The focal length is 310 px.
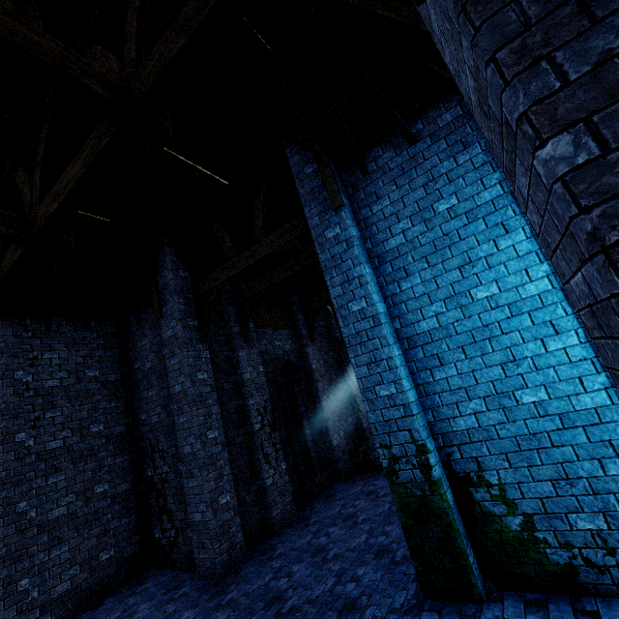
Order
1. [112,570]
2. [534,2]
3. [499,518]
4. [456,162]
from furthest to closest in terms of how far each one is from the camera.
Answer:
[112,570] → [456,162] → [499,518] → [534,2]

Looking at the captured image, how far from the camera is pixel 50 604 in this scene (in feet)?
22.1

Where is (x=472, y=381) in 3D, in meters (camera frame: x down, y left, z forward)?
(1.07, -2.43, 4.61)

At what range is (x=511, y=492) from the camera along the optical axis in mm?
4250

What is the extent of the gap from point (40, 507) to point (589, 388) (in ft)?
35.8

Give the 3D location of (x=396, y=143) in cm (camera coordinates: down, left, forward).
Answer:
(-298, -156, 557)

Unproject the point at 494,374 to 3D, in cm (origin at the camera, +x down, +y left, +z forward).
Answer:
(94, -267, 446)

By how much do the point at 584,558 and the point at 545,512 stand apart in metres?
0.57

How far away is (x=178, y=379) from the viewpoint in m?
7.93

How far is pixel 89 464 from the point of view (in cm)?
819

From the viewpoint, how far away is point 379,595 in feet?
15.8

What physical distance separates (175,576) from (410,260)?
29.5 feet

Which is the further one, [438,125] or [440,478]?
[438,125]

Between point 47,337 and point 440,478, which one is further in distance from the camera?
point 47,337

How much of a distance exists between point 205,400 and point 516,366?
6801 mm

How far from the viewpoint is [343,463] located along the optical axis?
38.8ft

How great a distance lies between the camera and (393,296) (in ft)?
17.6

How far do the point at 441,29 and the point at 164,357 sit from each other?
8.95 meters

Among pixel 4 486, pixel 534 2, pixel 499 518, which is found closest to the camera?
pixel 534 2

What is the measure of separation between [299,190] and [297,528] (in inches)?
332

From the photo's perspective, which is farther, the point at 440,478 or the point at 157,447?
the point at 157,447

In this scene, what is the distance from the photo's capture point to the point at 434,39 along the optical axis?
2.73 meters

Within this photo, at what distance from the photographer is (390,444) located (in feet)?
16.1
